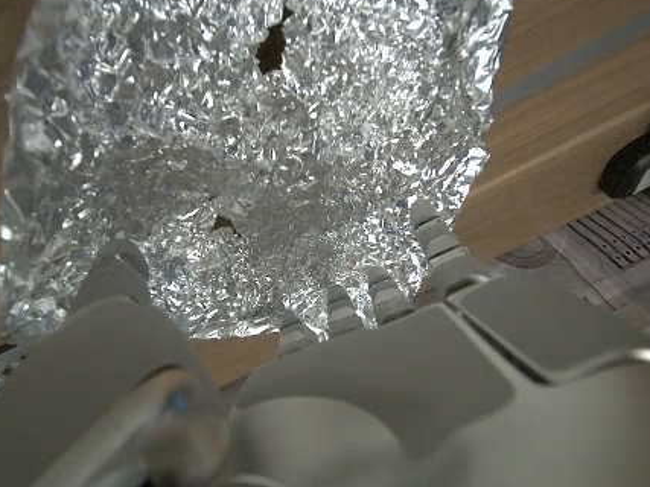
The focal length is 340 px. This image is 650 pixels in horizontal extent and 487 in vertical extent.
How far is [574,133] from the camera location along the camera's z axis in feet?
1.113

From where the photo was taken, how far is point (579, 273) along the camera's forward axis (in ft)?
1.503

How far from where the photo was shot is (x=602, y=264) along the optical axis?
45.8cm

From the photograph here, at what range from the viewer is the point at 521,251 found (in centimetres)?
50.1

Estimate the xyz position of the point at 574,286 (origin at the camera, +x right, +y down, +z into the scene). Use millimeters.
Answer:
(312, 50, 449)

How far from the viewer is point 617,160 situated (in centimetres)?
39.7

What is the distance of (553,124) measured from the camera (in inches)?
12.52

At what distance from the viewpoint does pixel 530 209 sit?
0.427m

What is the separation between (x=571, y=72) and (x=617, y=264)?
28.9 centimetres

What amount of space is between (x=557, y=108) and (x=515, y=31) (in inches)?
4.23

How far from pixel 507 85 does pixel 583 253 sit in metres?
0.319

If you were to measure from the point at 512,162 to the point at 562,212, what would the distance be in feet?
0.609

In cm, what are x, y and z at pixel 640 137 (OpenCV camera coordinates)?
(33.3, -10.3, 38.6)

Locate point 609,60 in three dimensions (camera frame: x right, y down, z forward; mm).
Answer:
(221, -132, 283)

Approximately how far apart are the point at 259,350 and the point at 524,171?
36.7 centimetres

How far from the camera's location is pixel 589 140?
0.358 metres

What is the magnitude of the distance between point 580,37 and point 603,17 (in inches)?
0.61

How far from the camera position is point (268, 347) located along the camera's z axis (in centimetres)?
45.8
